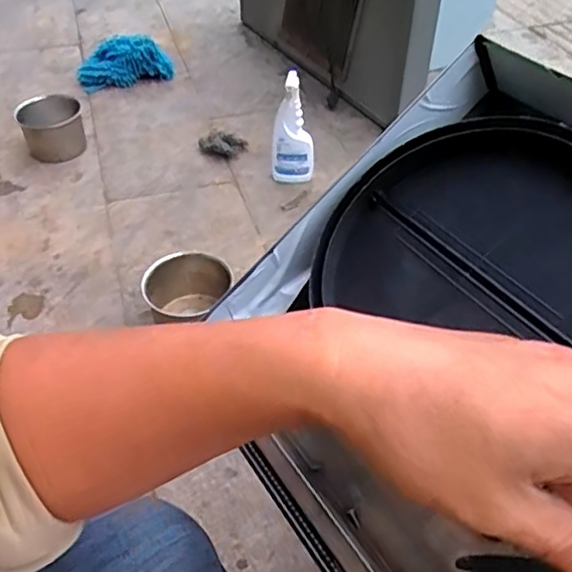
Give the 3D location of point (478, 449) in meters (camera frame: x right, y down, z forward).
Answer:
(0.059, 0.050, 0.183)

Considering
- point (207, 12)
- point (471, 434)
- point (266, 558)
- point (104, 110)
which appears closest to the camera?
point (471, 434)

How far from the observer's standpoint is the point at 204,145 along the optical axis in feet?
4.89

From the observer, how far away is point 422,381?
195mm

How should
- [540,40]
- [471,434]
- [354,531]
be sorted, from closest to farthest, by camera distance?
[471,434], [354,531], [540,40]

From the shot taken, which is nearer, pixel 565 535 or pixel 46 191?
pixel 565 535

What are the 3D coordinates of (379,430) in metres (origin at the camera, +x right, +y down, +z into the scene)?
(0.031, 0.048, 0.199)

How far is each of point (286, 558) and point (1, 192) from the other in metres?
1.03

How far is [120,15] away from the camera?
219.5cm

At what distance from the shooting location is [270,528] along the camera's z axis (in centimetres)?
81.8

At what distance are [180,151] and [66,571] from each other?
1.28 meters

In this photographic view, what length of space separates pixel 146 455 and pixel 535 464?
0.497 feet

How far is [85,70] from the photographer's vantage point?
1701 mm

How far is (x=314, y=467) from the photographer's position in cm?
42.1

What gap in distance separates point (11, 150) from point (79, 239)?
0.42 meters

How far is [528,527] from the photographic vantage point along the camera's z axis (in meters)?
0.19

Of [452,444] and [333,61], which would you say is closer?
[452,444]

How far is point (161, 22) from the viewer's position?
232.2 centimetres

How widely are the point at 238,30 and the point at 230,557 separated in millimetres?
1799

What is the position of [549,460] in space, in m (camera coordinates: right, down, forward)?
(0.079, 0.052, 0.178)

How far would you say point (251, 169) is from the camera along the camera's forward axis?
149.0 cm

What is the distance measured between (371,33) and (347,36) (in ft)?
0.23

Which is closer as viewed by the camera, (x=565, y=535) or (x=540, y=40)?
(x=565, y=535)
